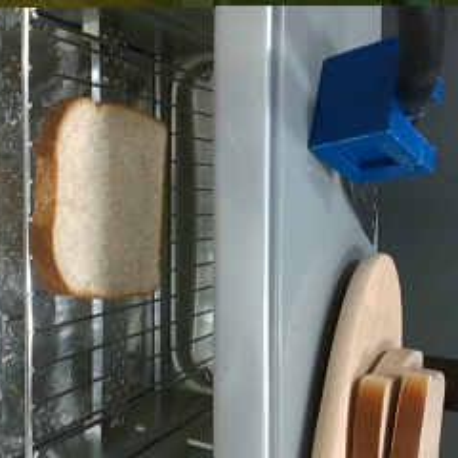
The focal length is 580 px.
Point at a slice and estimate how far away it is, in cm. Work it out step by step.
Pixel: (102, 153)
Edge pixels: (93, 295), (104, 103)
Size in the image = √((104 - 93)² + (295 - 103)²) = 192 px
Real size ≈ 10.0 cm
Distance from the camera = focal length × real size / size in the image = 580 × 10.0 / 192 = 30.2 cm
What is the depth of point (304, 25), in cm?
26.7
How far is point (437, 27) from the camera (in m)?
0.202
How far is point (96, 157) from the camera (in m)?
0.299
